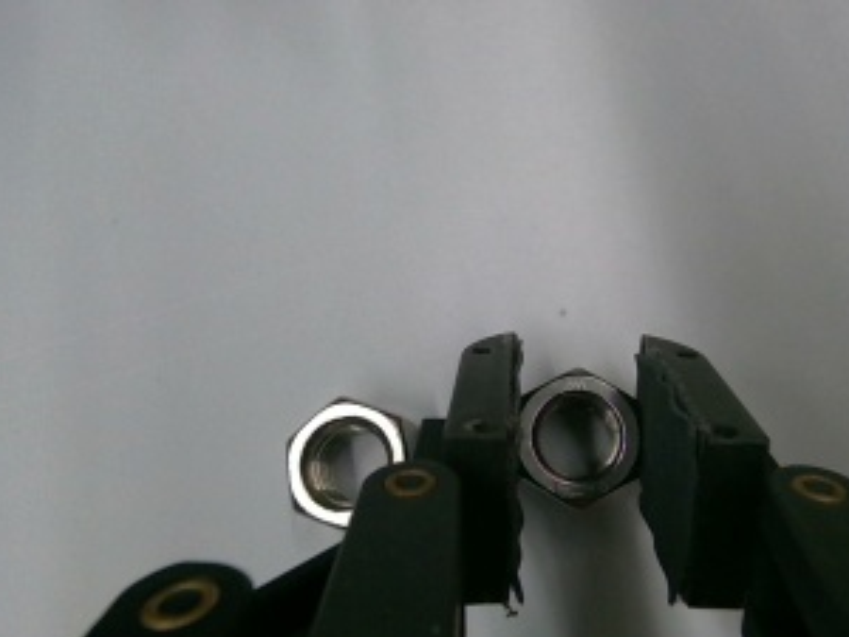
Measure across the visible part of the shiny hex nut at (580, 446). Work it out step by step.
Actual size: about 2.0 cm
Edges: (580, 369), (580, 505)
Size in pixels = 505 - 369 = 136 px
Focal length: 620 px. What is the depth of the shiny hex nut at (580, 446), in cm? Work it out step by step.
Depth = focal length * actual size / size in pixels = 620 * 2.0 / 136 = 9.1 cm
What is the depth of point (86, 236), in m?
0.130
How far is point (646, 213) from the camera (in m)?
0.126
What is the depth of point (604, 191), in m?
0.128
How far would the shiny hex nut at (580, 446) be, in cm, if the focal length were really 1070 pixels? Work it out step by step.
Depth = focal length * actual size / size in pixels = 1070 * 2.0 / 136 = 15.7 cm
